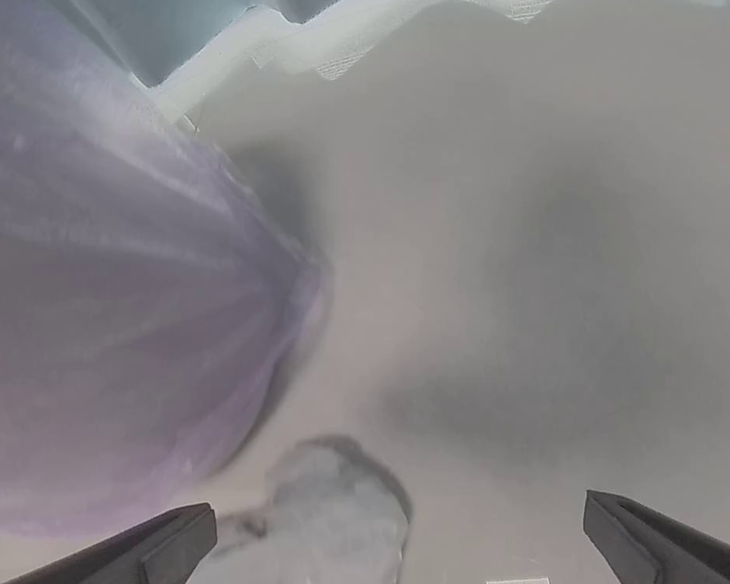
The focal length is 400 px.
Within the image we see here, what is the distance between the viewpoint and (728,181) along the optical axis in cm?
19.6

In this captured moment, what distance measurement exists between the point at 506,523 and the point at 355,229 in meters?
0.203

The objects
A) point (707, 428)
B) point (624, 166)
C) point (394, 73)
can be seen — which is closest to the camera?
point (707, 428)

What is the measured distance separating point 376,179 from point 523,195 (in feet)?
0.346

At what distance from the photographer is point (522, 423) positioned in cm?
18.9

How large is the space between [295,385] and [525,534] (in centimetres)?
15.5

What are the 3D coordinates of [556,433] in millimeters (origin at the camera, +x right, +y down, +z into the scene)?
(95, 71, 181)

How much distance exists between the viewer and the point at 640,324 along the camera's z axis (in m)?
0.186

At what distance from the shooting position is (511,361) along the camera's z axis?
205 mm

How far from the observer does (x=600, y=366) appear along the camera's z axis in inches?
7.32

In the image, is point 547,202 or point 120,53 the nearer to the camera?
point 547,202

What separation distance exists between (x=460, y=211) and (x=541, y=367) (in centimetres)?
11.2

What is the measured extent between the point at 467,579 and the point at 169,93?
1.859 feet

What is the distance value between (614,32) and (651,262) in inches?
9.20

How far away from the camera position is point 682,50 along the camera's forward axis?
0.816ft

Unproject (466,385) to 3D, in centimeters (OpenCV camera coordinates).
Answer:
(5.4, 5.0, 20.8)

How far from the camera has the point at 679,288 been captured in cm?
18.5

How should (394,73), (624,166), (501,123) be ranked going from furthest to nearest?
(394,73), (501,123), (624,166)

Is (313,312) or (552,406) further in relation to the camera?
(313,312)

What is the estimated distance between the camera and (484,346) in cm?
21.3

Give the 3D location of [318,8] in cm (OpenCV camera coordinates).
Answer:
(-5.2, -28.9, 36.6)

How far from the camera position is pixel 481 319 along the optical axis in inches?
8.67

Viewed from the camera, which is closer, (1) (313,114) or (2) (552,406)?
(2) (552,406)
